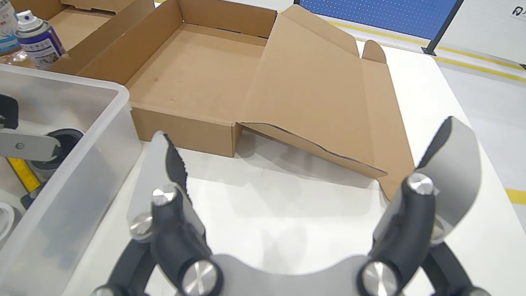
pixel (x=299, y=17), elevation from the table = 2.4 in.
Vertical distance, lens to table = 10.9 in.
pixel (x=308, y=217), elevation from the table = 0.0 in.
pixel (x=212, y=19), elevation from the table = 0.9 in.
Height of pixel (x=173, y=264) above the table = 7.8 in.
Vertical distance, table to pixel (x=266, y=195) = 0.0 in.
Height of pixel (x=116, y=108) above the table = 3.8 in.
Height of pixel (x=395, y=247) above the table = 8.2 in.
